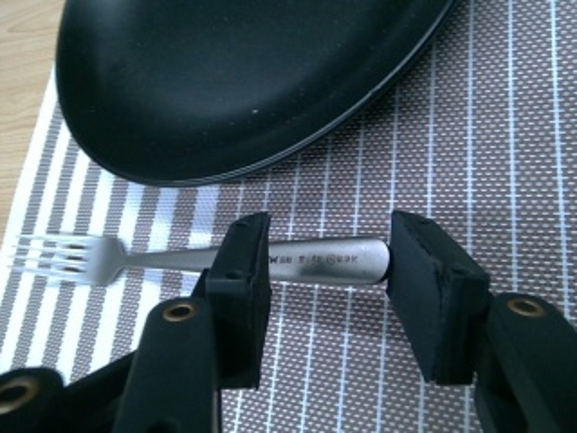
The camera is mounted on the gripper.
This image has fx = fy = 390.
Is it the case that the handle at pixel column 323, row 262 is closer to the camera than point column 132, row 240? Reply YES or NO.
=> YES
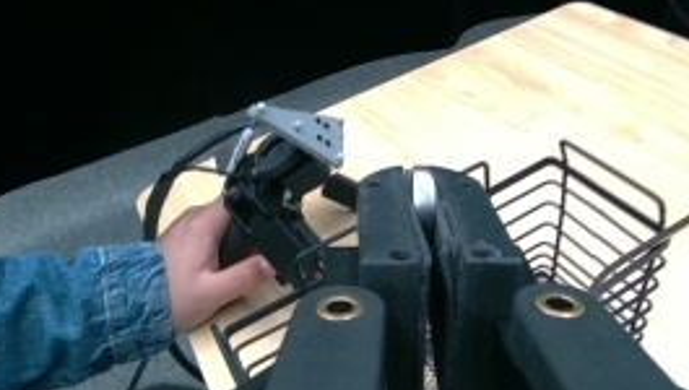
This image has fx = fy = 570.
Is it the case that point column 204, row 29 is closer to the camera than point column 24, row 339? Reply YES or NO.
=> NO
